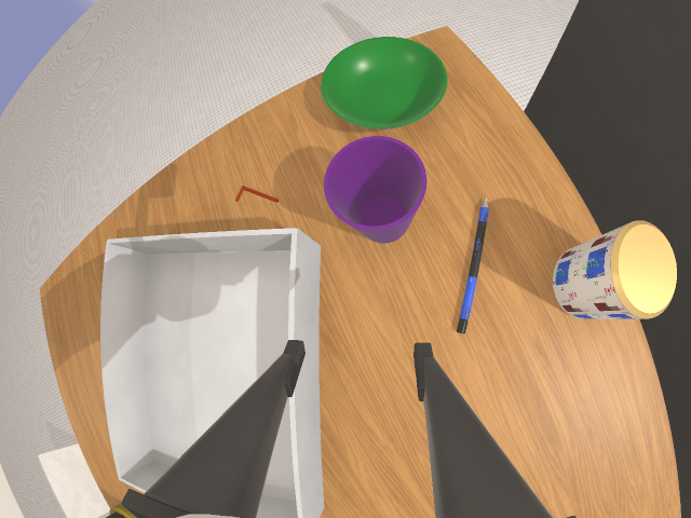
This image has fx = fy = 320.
[request] The surface at (x=132, y=167) and the can near (x=618, y=274): which is further from the camera?
[reply] the surface at (x=132, y=167)
[request] The bowl near (x=383, y=82) and the pen near (x=473, y=269): which is further from the camera?
[reply] the bowl
[request] The hex key near (x=255, y=192) and the cup near (x=376, y=187): which is further from the camera?
[reply] the hex key
[request] closer one? the surface at (x=159, y=73) / the bin near (x=209, y=350)
[reply] the bin near (x=209, y=350)
[request] The surface at (x=495, y=135) is how far from the camera?
[reply] 30.0 centimeters
[request] How far is the surface at (x=647, y=358) from where the picture was taken?
[reply] 22.6 centimeters
[request] The pen near (x=473, y=269) is how far from the bin near (x=209, y=350)?
[reply] 28.5 centimeters
